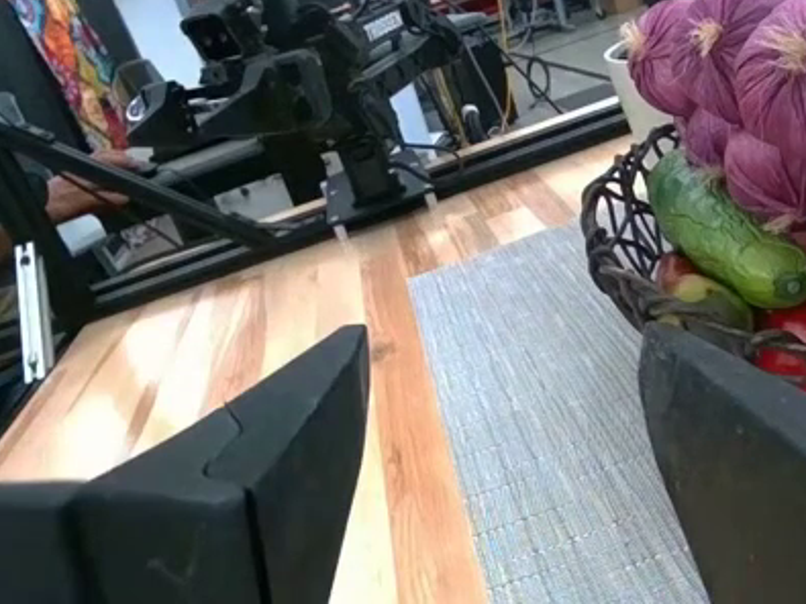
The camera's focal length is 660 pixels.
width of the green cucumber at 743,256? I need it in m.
0.028 metres
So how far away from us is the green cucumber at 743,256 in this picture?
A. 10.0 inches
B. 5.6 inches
A. 10.0 inches
